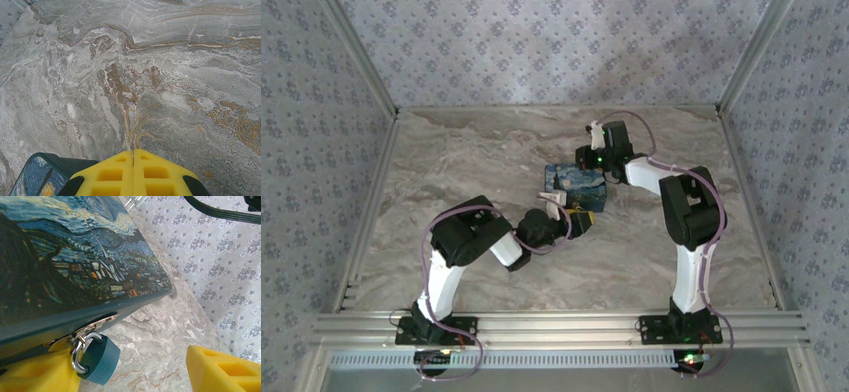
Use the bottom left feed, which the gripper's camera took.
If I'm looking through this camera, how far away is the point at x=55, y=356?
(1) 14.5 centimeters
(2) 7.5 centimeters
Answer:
(2) 7.5 centimeters
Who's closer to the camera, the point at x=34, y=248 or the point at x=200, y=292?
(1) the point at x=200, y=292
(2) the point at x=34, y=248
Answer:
(2) the point at x=34, y=248
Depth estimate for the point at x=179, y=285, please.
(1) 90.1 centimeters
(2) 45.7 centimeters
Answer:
(2) 45.7 centimeters
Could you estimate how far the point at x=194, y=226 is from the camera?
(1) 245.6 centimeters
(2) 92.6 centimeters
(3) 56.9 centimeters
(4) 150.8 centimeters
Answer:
(3) 56.9 centimeters
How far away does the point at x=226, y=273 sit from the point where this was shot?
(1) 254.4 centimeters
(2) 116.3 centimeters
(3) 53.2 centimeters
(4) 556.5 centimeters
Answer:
(3) 53.2 centimeters
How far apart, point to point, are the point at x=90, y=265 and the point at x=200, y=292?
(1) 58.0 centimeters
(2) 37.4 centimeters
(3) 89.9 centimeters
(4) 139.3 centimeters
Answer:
(1) 58.0 centimeters
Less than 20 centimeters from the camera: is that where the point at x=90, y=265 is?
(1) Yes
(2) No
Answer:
(1) Yes
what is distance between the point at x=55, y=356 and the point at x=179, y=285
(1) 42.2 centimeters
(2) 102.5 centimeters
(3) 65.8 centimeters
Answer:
(1) 42.2 centimeters
